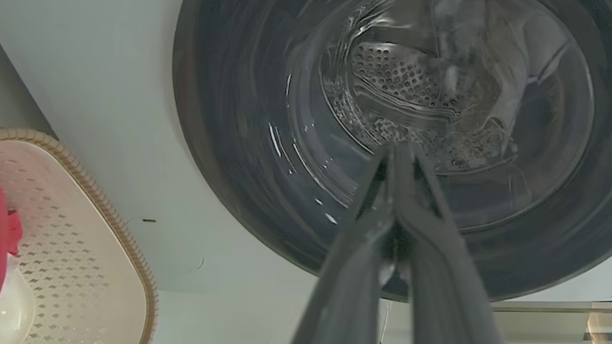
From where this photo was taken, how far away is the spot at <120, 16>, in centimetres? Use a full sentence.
The spot at <120, 16> has a depth from the camera of 42.1 cm.
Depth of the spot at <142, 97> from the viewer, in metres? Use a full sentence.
Seen from the camera, the spot at <142, 97> lies at a depth of 0.475 m.
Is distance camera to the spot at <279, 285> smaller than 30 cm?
no
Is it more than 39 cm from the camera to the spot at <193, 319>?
yes
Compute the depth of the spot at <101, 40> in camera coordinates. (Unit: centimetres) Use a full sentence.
The estimated depth of the spot at <101, 40> from the camera is 44.5 cm.
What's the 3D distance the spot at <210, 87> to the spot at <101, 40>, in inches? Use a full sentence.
The 3D distance between the spot at <210, 87> and the spot at <101, 40> comes to 5.0 in.
